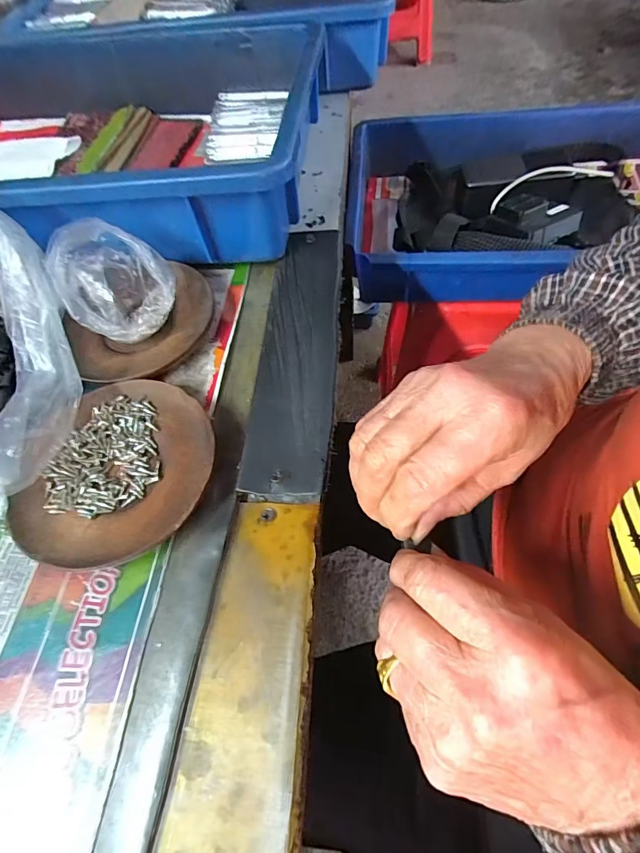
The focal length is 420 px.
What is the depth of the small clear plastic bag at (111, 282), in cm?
28.8
